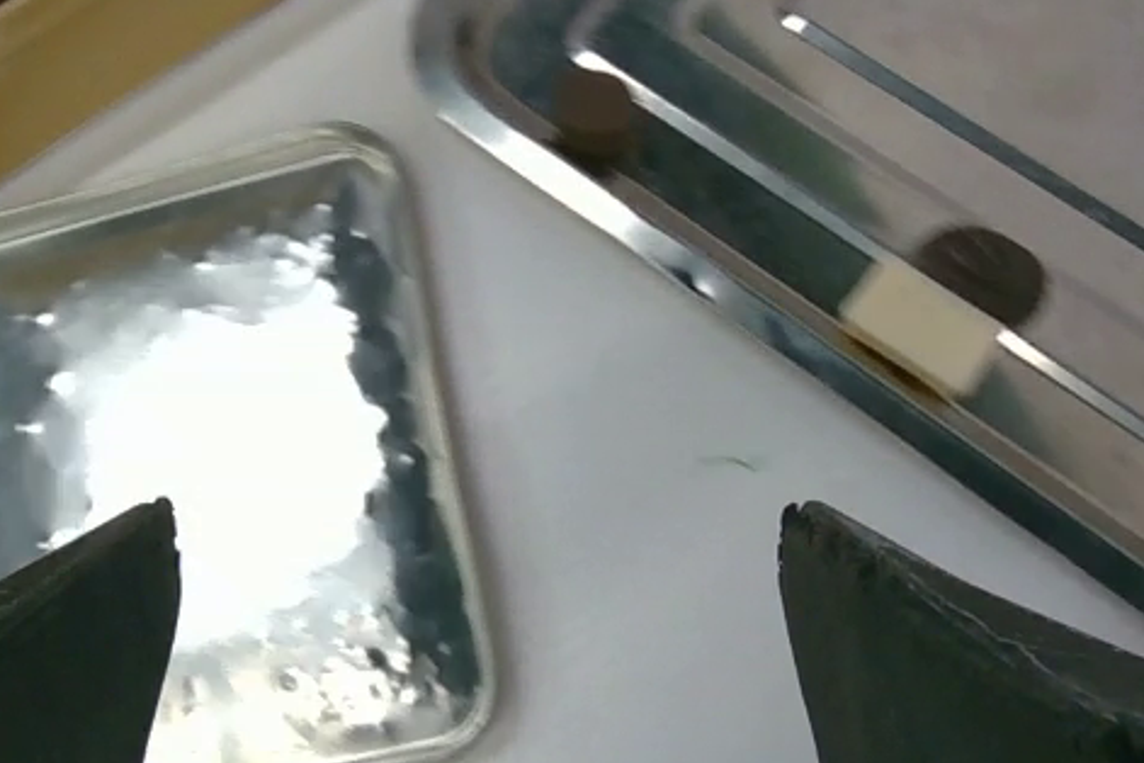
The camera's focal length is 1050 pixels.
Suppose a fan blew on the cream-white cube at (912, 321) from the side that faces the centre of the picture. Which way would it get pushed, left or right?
right
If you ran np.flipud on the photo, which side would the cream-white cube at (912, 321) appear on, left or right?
right
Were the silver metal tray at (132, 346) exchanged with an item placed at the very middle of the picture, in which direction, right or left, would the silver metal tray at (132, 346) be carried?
right
